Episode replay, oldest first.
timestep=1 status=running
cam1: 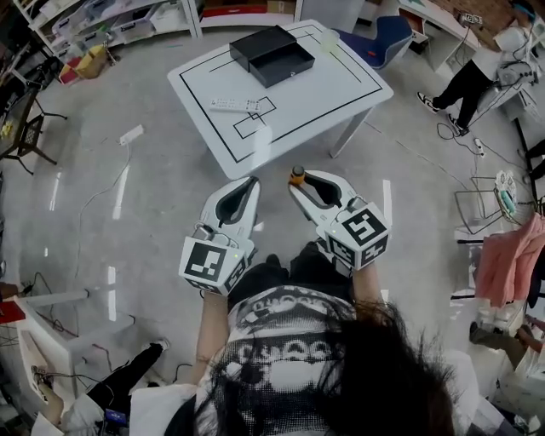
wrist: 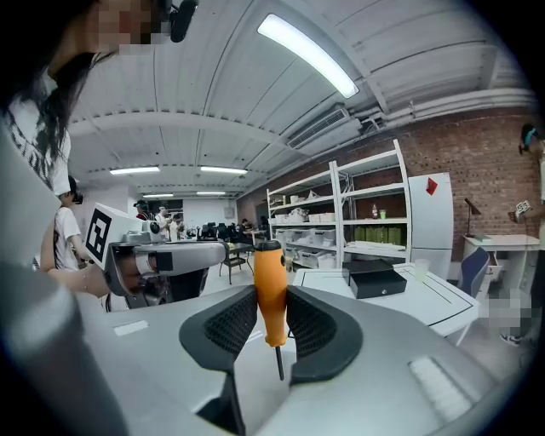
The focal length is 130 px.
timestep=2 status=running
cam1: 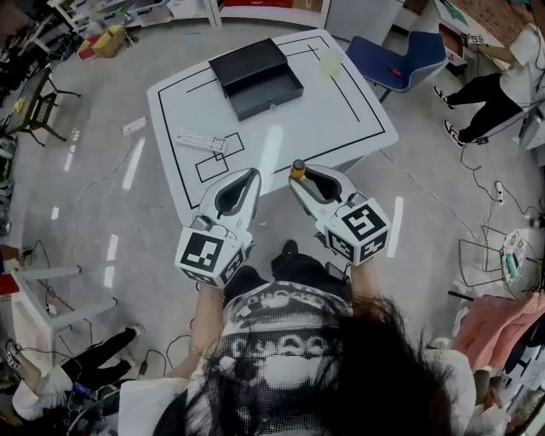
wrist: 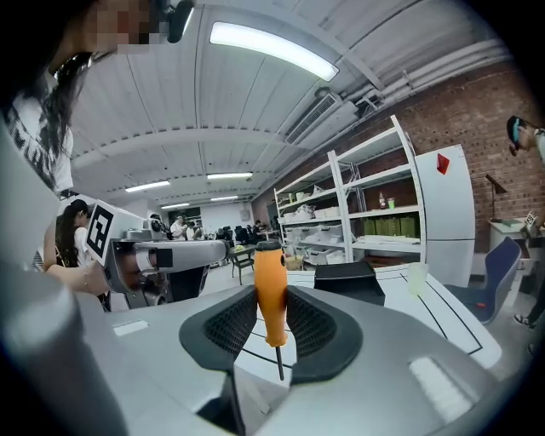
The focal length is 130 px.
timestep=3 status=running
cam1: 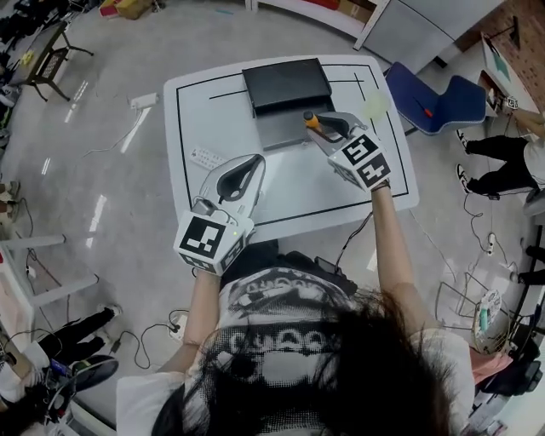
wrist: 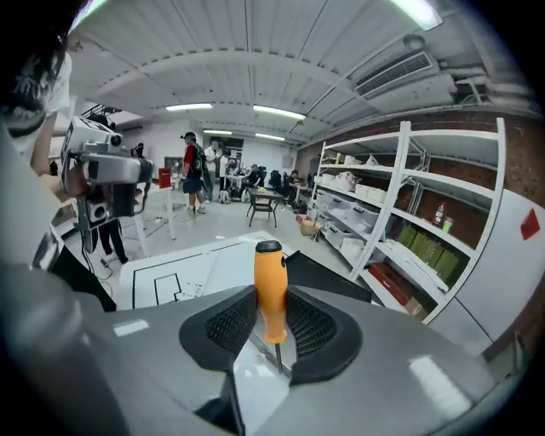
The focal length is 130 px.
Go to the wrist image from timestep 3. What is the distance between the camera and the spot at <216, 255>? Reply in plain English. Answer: Seen from the camera, the spot at <216, 255> lies at a depth of 1.4ft.
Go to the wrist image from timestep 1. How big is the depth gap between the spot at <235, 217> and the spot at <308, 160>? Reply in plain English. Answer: The depth gap between the spot at <308, 160> and the farther spot at <235, 217> is 8.2ft.
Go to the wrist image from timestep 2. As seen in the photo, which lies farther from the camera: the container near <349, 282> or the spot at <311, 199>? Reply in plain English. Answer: In terms of distance to the camera, between the container near <349, 282> and the spot at <311, 199> the larger belongs to the spot at <311, 199>.
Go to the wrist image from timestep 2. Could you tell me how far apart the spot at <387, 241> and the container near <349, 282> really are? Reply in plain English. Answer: The straight-line distance between the spot at <387, 241> and the container near <349, 282> is 4.6ft.
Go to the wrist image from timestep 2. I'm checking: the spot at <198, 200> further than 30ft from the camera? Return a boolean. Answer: False
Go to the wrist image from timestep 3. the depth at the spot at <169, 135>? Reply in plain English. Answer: The distance from the camera to the spot at <169, 135> is 12.1ft.
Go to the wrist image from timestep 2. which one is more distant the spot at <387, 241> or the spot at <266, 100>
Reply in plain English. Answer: Between the spot at <387, 241> and the spot at <266, 100>, the more distant from the lens is the spot at <266, 100>.
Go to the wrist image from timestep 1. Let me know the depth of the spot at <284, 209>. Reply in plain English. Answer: The spot at <284, 209> appears at a camera distance of 11.8ft.
